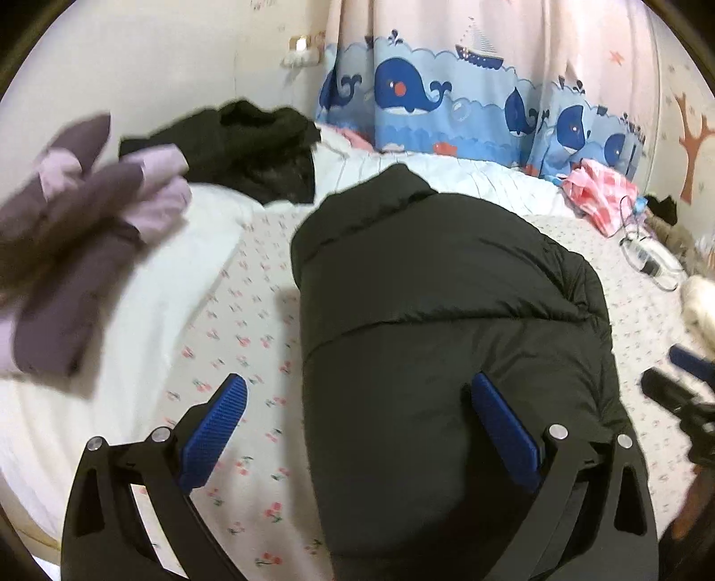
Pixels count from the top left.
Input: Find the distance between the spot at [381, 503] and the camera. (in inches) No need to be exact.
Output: Roughly 3 in from the viewpoint.
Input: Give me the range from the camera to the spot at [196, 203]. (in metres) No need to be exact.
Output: It's 0.39 m away.
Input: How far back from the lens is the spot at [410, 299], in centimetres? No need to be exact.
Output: The camera is 15 cm from the spot at [410, 299].
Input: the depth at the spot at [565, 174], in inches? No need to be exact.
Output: The depth is 30 in.
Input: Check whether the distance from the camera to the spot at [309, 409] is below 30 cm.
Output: yep
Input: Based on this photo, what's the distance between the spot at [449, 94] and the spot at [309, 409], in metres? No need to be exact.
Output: 1.09 m or so.
